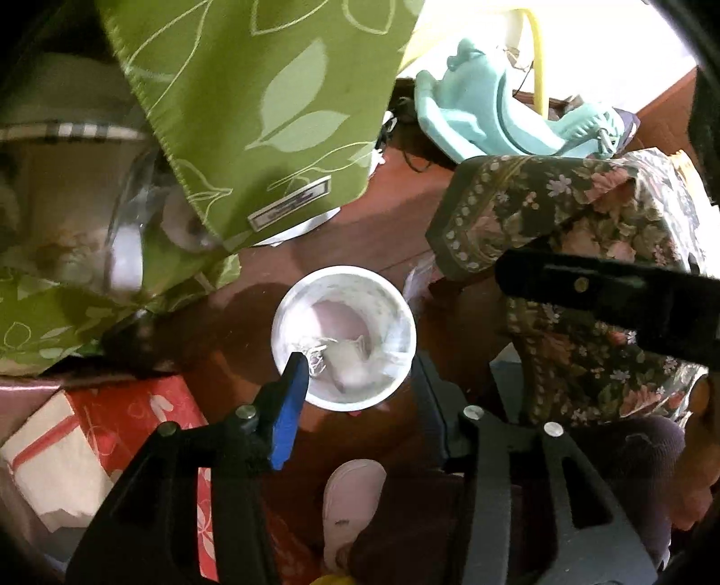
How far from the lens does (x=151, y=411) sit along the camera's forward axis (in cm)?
26.4

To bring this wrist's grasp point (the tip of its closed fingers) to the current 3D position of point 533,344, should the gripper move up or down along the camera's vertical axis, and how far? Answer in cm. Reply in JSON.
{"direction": "down", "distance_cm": 3.7}

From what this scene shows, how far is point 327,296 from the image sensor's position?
0.467 m

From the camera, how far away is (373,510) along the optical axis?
0.324 metres

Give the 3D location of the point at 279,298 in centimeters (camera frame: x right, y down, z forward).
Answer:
(-15.7, 1.5, 52.2)

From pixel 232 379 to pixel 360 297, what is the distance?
29.3 centimetres

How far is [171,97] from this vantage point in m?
0.060

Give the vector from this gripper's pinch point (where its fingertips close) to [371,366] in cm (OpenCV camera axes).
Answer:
(1.9, 9.2, 31.6)

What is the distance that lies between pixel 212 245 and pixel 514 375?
0.628 m

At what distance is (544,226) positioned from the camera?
22.9 centimetres

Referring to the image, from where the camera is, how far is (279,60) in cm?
7.0

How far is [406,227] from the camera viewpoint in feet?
2.021

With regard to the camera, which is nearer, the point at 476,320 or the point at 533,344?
the point at 533,344

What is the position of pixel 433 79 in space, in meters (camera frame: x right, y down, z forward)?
(0.192, -0.555, 0.553)

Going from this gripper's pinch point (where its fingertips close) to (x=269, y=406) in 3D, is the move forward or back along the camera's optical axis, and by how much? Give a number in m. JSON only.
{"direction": "back", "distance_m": 0.050}

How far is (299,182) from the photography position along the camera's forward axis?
155mm

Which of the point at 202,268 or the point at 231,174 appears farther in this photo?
the point at 202,268

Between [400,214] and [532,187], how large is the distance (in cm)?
41.1

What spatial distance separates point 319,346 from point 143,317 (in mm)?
378

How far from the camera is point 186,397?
1.315 ft

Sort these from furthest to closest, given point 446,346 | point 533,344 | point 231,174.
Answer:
point 446,346
point 533,344
point 231,174

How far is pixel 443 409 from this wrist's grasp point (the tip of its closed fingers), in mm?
58

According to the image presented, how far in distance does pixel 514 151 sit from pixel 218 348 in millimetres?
858

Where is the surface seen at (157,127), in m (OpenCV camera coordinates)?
(-0.075, -0.060, 0.068)

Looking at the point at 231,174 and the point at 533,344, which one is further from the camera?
the point at 533,344

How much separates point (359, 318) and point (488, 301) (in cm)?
34.0

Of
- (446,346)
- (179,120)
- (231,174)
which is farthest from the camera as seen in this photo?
(446,346)
